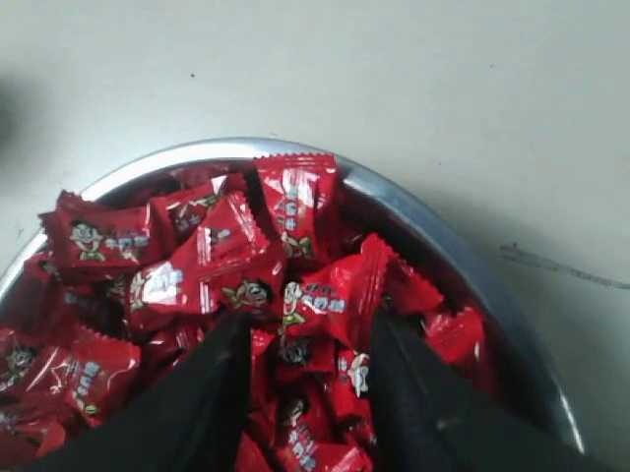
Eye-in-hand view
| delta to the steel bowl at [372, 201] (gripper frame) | right 1.8 centimetres, up 2.6 centimetres, forward 3.5 centimetres |
